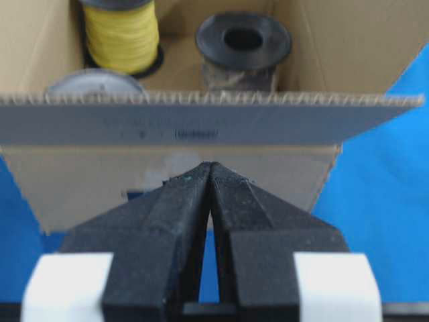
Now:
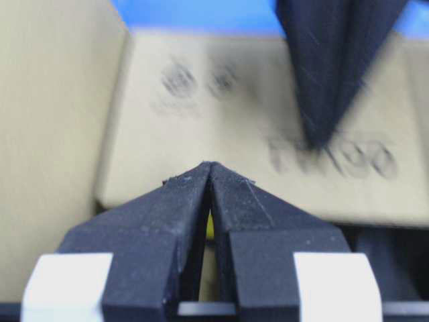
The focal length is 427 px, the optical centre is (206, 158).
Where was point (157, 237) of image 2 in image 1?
on the gripper
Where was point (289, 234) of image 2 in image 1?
on the gripper
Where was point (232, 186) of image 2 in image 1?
on the gripper
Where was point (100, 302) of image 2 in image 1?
on the gripper
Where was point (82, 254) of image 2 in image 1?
on the gripper
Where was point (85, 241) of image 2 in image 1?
on the gripper
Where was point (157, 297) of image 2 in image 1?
on the gripper
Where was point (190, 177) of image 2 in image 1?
on the gripper
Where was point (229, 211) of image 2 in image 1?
on the gripper
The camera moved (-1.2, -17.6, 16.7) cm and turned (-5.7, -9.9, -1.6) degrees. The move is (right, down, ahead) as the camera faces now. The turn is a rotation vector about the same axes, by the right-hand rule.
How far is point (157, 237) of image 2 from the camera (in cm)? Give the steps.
Same point in image 1: it moves with the camera, so can't triangulate
Depth by eye ≈ 7.5 cm
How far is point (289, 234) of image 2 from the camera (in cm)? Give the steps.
Same point in image 1: it moves with the camera, so can't triangulate
Depth by eye ≈ 7.6 cm
